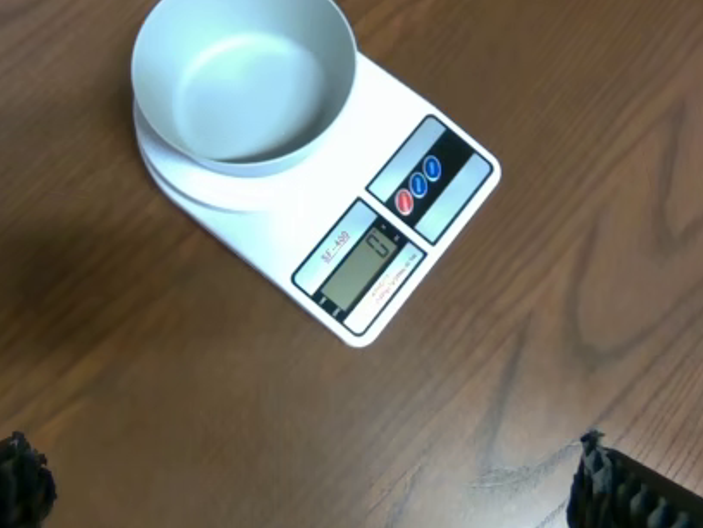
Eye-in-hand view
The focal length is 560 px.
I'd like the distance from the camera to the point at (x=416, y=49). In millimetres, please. around 402mm
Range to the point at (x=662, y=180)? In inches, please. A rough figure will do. around 15in
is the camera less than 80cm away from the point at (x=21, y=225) yes
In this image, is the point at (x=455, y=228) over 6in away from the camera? yes
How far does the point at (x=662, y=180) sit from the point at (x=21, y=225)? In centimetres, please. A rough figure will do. around 43cm
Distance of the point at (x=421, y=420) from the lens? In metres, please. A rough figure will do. around 0.34m
